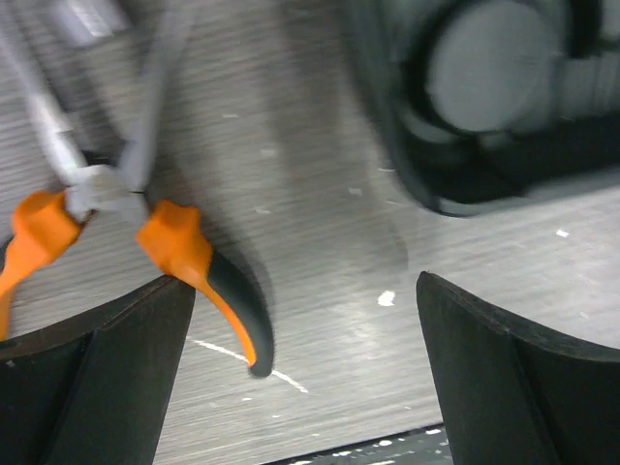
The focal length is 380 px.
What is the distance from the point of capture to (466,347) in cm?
10.2

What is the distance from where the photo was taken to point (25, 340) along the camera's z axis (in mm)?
77

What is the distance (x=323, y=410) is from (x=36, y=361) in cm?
17.5

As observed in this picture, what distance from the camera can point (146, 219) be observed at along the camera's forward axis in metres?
0.123

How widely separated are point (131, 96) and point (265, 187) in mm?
50

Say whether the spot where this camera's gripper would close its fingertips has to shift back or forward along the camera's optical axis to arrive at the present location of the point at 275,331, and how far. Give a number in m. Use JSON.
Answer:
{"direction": "forward", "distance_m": 0.024}

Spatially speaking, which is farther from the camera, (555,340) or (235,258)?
(235,258)

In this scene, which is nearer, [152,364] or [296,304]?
[152,364]

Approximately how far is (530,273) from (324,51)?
0.134m

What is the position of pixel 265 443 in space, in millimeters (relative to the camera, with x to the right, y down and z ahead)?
(-26, 123, 222)

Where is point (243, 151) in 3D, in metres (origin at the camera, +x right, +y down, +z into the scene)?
(-0.022, -0.027, 0.126)

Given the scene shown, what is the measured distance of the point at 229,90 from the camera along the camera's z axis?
0.115m

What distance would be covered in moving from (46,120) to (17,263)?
4.9cm

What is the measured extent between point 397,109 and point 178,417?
190 millimetres

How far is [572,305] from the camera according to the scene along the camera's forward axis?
186 millimetres

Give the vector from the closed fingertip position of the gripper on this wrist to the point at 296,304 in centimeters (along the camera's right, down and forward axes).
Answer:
(-0.4, 1.4, 1.6)

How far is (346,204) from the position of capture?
14.2cm

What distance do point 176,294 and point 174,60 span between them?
74mm

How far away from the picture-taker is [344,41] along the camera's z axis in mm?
111

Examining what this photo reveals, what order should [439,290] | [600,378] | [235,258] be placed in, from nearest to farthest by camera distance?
[600,378] < [439,290] < [235,258]

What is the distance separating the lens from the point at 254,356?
6.15 inches

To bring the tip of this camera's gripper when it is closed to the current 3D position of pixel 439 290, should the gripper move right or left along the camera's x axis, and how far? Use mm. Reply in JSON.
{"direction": "right", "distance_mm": 45}

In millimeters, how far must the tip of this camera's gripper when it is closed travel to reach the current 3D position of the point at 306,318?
30

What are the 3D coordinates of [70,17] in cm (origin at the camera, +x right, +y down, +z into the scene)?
(-5.6, -5.0, 8.7)

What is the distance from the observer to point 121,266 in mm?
145

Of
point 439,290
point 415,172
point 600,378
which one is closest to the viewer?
point 600,378

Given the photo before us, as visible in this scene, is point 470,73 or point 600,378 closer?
point 600,378
